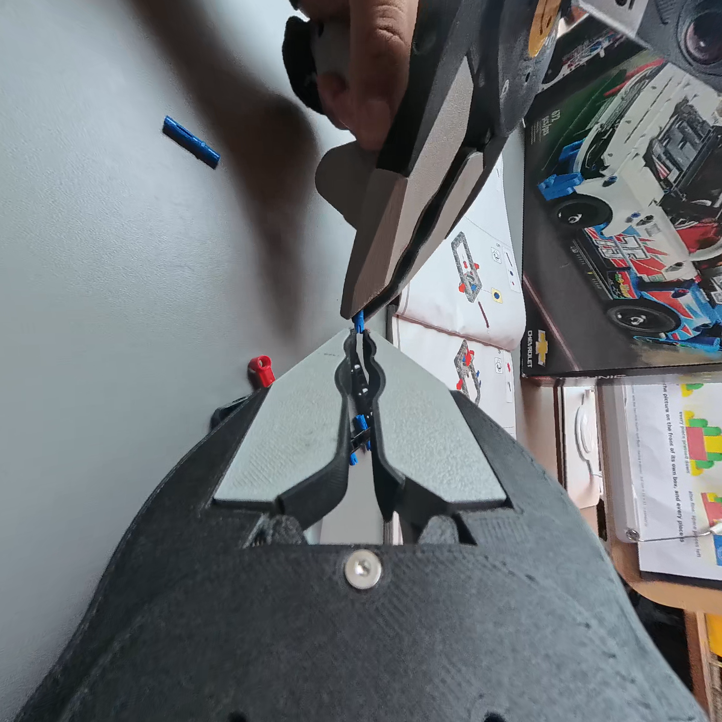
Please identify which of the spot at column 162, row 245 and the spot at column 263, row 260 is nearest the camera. The spot at column 162, row 245.
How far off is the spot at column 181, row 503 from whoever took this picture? Roughly 6.3 cm.
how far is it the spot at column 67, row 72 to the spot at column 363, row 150 Roughly 11.7 cm.
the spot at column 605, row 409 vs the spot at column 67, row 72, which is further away The spot at column 605, row 409.
